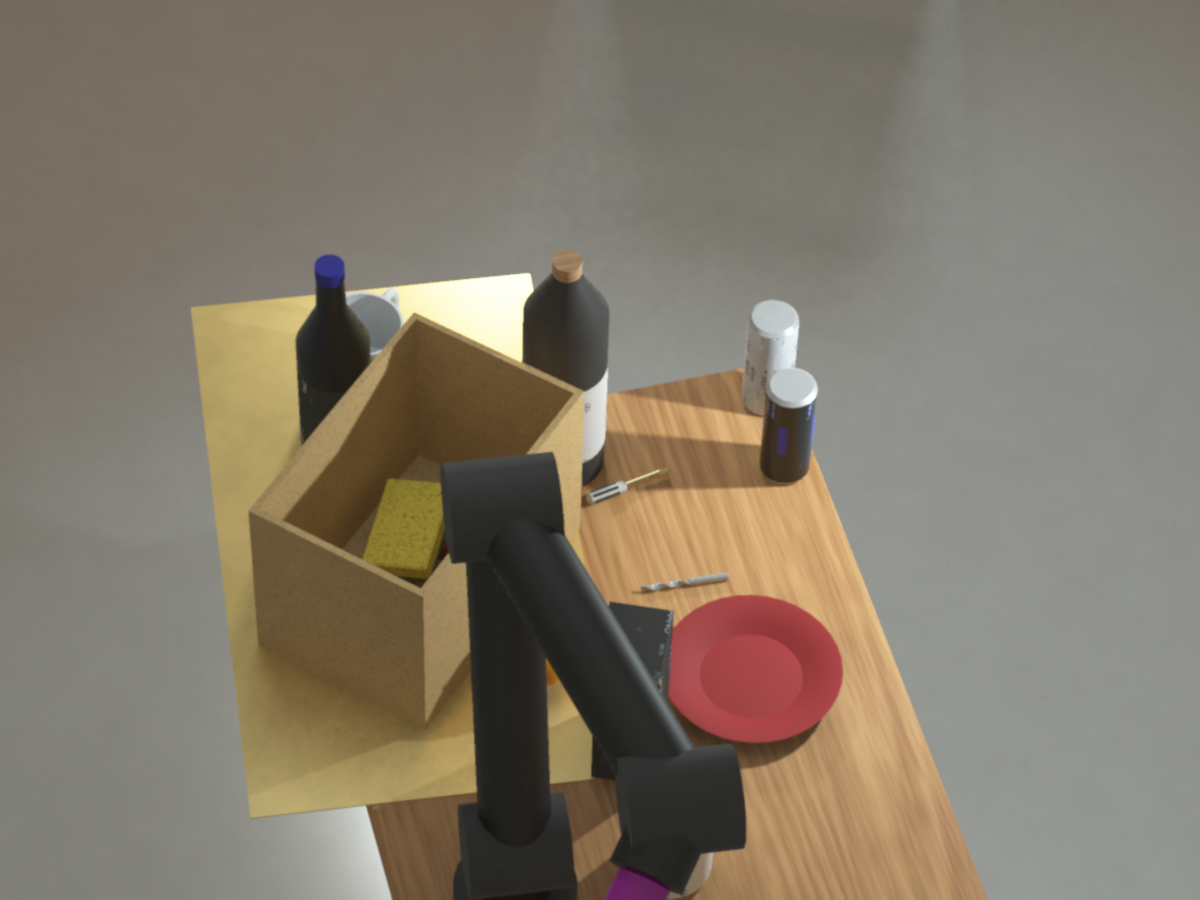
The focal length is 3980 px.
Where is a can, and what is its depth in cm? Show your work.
Location: (767, 348)
Edge pixels: (745, 355), (794, 360)
Span in pixels = √((794 - 745)² + (360 - 355)²) = 49 px
True span ≈ 5.1 cm
Depth = focal length × true span / span in pixels = 3980 × 5.1 / 49 = 414.2 cm
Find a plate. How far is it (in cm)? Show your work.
Location: (753, 668)
Edge pixels: (671, 663), (842, 674)
Span in pixels = √((842 - 671)² + (674 - 663)²) = 171 px
True span ≈ 17.2 cm
Depth = focal length × true span / span in pixels = 3980 × 17.2 / 171 = 400.3 cm
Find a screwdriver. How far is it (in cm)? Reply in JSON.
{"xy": [619, 487], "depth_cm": 414.9}
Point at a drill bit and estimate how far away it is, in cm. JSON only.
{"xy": [688, 581], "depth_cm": 408.1}
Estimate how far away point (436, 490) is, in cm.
406.4
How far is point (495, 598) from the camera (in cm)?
354.3
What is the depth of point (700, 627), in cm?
403.6
